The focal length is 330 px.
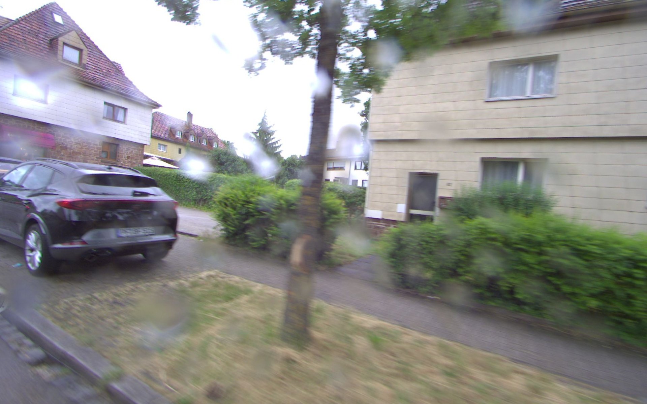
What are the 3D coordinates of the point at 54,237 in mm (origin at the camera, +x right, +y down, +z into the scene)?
(-3263, 311, 4005)

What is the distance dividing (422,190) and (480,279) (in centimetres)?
597

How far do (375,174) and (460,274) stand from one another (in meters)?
6.44

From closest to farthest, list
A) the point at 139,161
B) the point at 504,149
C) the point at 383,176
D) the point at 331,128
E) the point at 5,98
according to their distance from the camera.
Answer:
the point at 331,128 → the point at 504,149 → the point at 383,176 → the point at 5,98 → the point at 139,161

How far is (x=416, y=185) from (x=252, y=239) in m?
5.93

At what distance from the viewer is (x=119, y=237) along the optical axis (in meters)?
4.49

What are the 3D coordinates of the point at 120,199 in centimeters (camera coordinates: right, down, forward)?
(-274, -15, 446)

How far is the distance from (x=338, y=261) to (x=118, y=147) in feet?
75.7

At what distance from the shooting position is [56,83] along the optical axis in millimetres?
19847

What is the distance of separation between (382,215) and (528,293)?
6406 mm

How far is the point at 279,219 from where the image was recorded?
665 cm

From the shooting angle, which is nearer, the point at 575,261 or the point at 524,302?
the point at 575,261

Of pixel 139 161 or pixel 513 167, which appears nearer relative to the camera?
pixel 513 167

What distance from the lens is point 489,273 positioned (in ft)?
17.5

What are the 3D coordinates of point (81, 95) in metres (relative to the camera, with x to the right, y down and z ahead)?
(-15.42, -7.03, 21.08)

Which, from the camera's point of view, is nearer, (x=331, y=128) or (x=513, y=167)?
(x=331, y=128)

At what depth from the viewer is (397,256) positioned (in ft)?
18.9

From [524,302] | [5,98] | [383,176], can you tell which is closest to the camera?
[524,302]

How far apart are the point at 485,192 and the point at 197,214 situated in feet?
43.2

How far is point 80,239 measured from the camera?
4.15 meters

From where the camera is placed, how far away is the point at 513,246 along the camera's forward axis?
15.7ft

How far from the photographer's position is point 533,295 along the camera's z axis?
466 centimetres

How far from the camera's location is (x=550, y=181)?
348 inches
